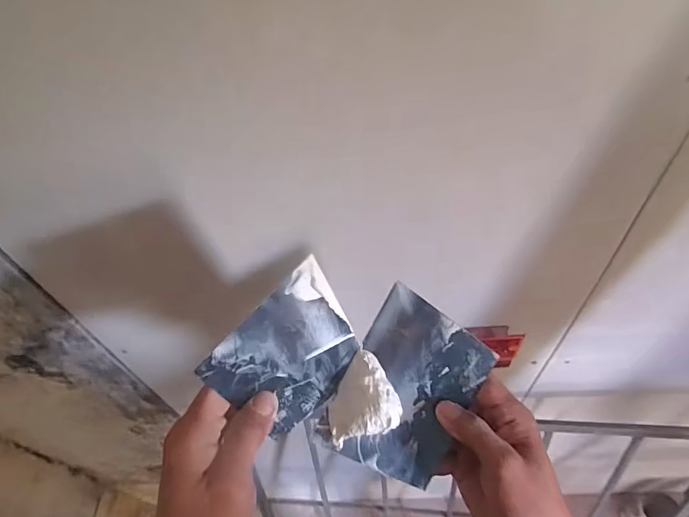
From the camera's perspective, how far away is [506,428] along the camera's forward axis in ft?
1.029

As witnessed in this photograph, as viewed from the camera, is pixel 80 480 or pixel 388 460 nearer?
pixel 388 460

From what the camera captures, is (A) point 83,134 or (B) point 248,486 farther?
(A) point 83,134

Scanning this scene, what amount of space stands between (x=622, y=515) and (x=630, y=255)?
117.2 centimetres

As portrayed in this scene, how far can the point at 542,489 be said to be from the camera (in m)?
0.292

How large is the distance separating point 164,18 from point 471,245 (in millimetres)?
403

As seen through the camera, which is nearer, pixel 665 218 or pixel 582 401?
pixel 665 218

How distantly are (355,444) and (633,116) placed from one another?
1.068ft

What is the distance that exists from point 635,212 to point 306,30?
41.9cm

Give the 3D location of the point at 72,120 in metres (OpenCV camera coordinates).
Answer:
(-0.267, -0.136, 0.411)

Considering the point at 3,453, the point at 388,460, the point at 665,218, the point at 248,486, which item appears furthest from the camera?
the point at 3,453

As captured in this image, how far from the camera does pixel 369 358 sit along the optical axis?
343 millimetres

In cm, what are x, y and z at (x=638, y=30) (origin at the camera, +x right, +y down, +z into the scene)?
(18.9, -14.6, 26.8)

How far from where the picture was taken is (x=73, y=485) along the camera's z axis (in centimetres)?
100.8

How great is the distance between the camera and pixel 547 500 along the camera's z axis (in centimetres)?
29.1

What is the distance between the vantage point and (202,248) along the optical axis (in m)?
0.417

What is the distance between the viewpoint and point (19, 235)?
40.6cm

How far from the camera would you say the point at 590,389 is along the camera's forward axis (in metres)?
0.698

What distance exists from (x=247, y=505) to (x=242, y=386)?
70mm

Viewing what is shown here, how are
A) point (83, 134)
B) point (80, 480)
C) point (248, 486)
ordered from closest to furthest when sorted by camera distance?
point (248, 486), point (83, 134), point (80, 480)

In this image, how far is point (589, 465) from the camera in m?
1.057

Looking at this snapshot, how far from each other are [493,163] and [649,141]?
0.113 meters

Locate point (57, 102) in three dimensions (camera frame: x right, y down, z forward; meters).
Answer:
(-0.275, -0.150, 0.402)
